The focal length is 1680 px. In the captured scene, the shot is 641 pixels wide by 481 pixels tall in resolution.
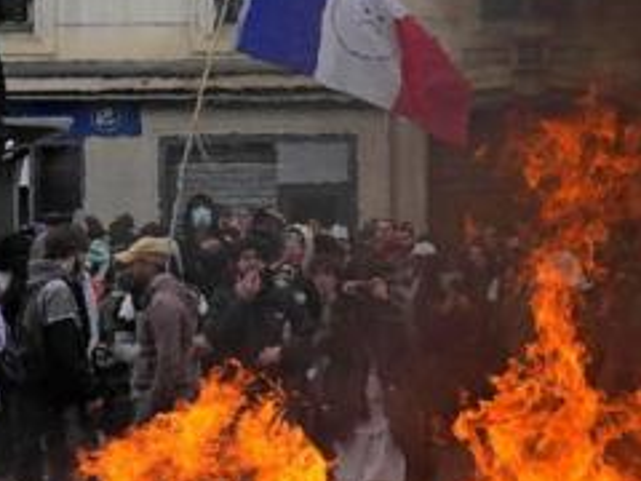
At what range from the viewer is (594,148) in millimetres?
4650

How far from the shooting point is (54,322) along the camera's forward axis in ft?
31.6

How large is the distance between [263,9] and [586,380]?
6467mm

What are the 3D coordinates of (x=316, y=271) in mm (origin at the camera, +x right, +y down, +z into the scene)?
(-19, 185, 10135)

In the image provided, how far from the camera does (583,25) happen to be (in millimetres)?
4581

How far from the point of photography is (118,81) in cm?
2256

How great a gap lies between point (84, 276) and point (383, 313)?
2218 millimetres

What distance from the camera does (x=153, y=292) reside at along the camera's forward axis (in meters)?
9.35

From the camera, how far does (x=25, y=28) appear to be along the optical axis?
2310cm

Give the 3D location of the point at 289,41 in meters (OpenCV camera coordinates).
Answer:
(-0.17, -1.20, 10.35)

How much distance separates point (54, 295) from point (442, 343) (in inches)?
88.3

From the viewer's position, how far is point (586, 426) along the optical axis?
12.6 feet

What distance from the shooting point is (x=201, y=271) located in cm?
1203

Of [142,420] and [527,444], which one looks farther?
[142,420]

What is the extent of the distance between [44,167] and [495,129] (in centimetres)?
1504

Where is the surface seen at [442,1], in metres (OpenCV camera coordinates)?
(0.40, -0.79, 5.61)

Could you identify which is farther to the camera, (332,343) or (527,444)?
(332,343)

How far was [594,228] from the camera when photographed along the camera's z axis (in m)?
4.74

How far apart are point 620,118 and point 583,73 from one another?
0.71 feet

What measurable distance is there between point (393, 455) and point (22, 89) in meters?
15.0
